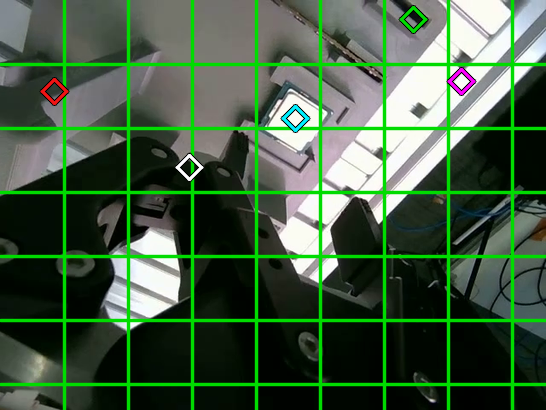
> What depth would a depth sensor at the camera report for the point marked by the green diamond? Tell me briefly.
Estimated at 187 mm.
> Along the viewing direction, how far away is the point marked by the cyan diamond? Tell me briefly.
About 222 mm.
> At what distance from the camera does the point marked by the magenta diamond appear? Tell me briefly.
About 228 mm.
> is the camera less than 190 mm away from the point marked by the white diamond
yes
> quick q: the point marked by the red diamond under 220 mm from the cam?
yes
